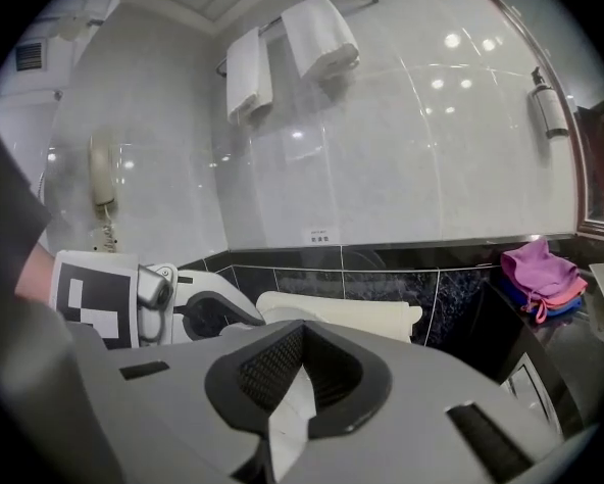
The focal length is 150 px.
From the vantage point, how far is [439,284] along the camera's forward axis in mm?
274

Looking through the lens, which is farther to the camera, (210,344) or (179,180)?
(179,180)

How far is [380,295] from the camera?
1.148ft

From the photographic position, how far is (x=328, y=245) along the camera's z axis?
387 millimetres

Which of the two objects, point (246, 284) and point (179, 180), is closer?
point (179, 180)

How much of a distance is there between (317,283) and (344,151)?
345mm

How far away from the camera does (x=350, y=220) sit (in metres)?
0.344

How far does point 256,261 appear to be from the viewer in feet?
1.738

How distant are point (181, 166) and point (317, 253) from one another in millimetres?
539

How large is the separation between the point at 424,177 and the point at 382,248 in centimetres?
17.7

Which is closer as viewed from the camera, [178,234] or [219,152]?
[178,234]

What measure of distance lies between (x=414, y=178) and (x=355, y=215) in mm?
149

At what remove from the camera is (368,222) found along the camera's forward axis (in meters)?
0.325

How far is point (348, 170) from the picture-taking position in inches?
12.52

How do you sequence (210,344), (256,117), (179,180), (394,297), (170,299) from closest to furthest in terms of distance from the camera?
(210,344) → (170,299) → (394,297) → (256,117) → (179,180)

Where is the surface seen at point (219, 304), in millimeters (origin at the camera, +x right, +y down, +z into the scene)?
(-91, 69, 153)

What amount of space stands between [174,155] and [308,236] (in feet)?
1.726

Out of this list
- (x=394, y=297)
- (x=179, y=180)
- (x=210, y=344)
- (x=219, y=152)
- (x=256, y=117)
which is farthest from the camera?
(x=219, y=152)

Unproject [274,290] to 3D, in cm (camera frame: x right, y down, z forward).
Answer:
(-9.4, 16.9, 52.1)

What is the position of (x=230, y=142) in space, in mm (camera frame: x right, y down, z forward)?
(-253, -349, 462)

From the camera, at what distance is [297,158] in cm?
36.6

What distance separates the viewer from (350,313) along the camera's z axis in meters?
0.323

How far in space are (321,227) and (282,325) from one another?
30.5 centimetres
